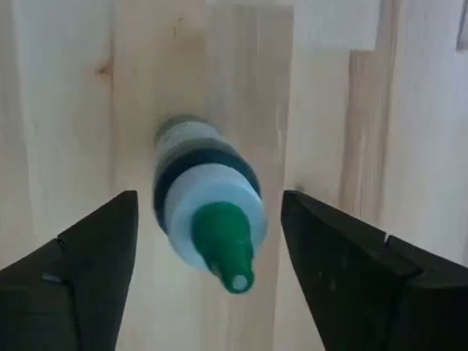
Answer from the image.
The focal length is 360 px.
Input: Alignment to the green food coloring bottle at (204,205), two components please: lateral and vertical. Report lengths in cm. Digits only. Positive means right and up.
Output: [-0.5, 0.9]
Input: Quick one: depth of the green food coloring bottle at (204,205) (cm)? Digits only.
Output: 9.3
